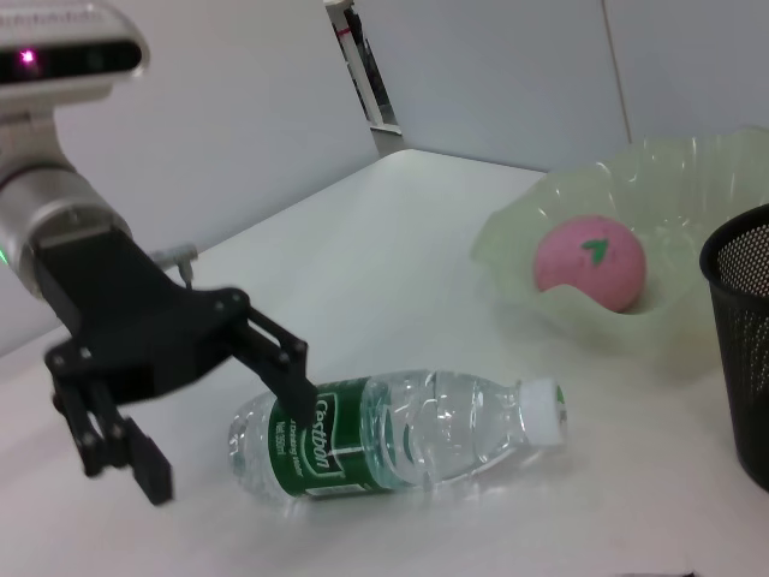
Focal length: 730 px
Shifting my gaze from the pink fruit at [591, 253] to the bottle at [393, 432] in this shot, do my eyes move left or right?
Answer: left
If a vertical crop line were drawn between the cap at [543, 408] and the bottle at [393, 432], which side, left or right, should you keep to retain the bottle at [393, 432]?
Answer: left
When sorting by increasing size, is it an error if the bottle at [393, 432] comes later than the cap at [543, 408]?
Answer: no
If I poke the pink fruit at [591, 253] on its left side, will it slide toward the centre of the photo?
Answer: no
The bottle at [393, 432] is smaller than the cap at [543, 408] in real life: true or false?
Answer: false
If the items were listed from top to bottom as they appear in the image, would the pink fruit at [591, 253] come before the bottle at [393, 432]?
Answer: yes
